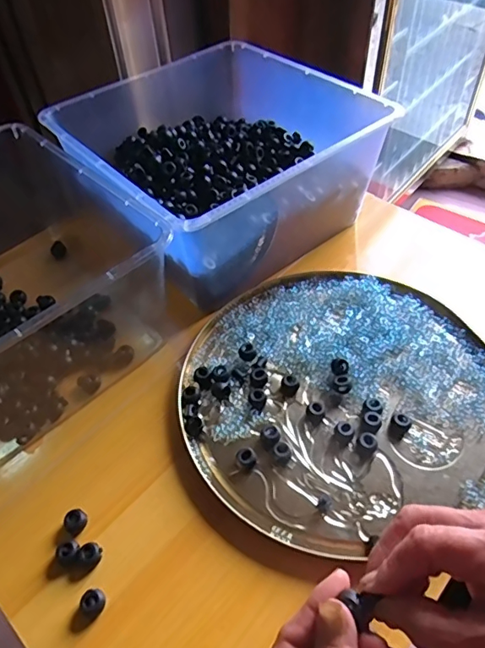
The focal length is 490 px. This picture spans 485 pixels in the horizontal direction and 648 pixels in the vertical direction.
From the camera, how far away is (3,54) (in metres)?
0.741

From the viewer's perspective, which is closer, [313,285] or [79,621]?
[79,621]

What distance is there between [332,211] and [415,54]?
608 mm

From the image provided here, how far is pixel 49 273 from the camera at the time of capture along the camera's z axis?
59.9cm

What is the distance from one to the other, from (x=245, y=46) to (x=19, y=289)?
1.435ft

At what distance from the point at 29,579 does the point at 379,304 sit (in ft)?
1.303

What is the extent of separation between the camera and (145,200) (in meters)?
0.447

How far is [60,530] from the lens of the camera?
0.396 m

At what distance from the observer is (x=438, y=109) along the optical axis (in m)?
1.354

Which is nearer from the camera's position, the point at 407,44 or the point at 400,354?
the point at 400,354

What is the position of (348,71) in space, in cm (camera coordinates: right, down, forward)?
(17.7, -42.1, 82.3)

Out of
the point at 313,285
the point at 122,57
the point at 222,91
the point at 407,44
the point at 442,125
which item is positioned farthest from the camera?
the point at 442,125

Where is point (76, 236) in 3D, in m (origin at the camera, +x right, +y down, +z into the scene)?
(-0.208, -0.109, 0.617)

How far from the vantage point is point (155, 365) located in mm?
498

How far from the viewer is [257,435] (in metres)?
0.440

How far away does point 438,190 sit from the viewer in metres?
1.504

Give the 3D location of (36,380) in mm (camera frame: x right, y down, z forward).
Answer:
(-200, 55, 479)

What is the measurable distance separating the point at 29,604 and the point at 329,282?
40.4 cm

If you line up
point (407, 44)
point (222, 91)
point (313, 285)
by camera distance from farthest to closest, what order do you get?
1. point (407, 44)
2. point (222, 91)
3. point (313, 285)

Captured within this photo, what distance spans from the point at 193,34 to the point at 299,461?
643mm

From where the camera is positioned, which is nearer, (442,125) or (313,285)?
(313,285)

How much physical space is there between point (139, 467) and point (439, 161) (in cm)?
140.7

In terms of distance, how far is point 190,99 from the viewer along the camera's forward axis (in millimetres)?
702
